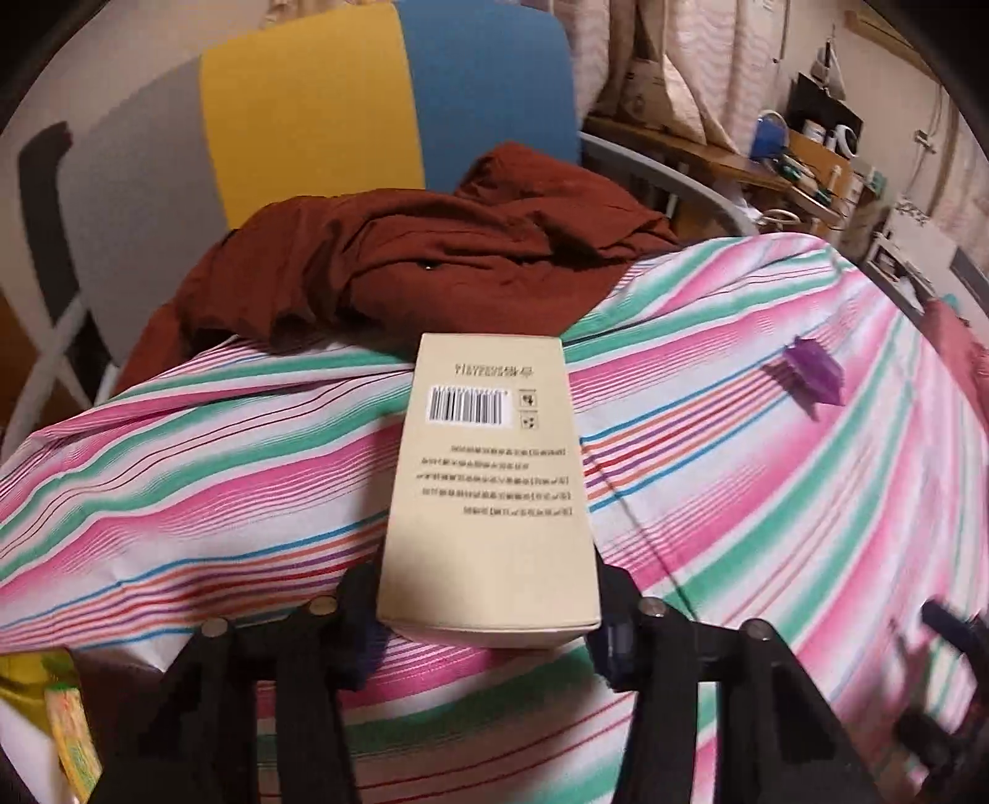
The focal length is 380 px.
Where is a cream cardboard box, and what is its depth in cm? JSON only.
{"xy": [489, 489], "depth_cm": 9.2}
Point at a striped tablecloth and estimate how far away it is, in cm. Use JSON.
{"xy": [711, 495], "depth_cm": 15.2}
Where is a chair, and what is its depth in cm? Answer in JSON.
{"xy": [347, 124], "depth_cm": 47.2}
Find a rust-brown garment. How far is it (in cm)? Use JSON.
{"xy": [421, 260], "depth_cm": 16.9}
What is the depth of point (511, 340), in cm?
12.3
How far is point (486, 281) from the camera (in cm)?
17.8
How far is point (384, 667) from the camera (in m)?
0.110
